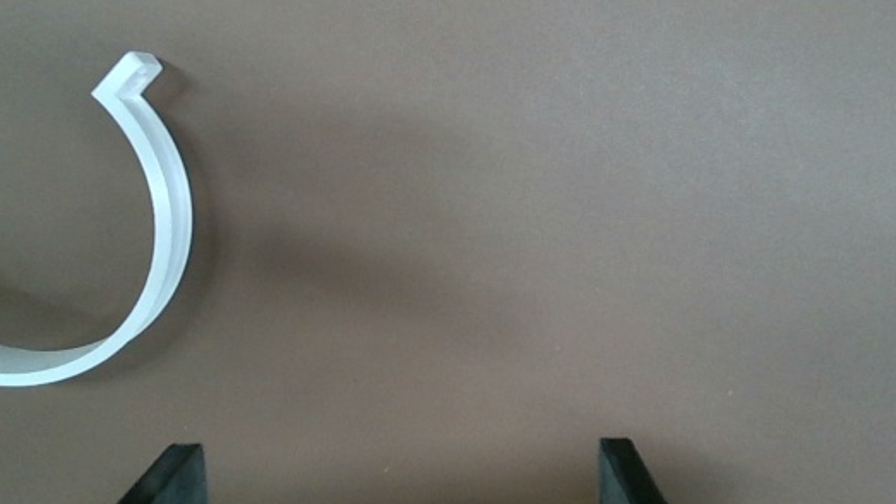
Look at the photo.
Input: Would the hand remain short of the white curved strip @ (173, 228) following a 93 millimetres forward move along its axis? (yes/no)
Output: Yes
Input: As viewed from the wrist camera, by how much is the white curved strip @ (173, 228) above or below the gripper's line? Report lengths in millimeters. Roughly is fine. Spell it out.
Output: Up forty millimetres
Input: Is the gripper currently to the right of the white curved strip @ (173, 228), so that it must move left? (yes/no)
Output: Yes
